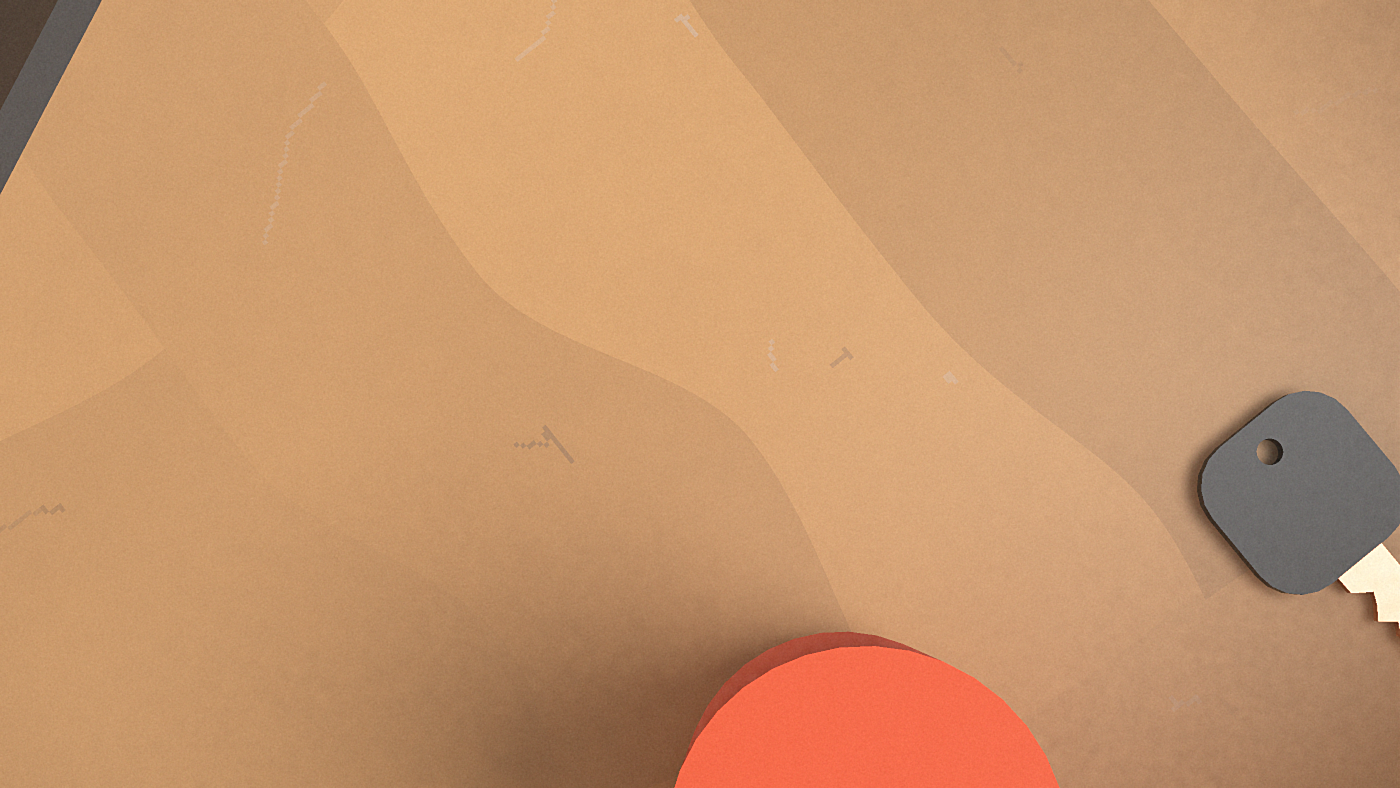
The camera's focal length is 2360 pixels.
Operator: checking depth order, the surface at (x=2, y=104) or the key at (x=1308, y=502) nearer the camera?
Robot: The surface at (x=2, y=104).
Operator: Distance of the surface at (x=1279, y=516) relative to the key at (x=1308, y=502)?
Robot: 0.5 cm.
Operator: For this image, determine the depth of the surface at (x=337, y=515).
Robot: 36.2 cm.
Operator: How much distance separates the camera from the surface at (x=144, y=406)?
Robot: 36.4 cm.
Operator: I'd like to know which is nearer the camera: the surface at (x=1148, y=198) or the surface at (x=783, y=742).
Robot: The surface at (x=783, y=742).
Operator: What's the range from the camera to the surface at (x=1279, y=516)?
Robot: 35.5 cm.
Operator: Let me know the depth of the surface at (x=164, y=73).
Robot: 36.8 cm.
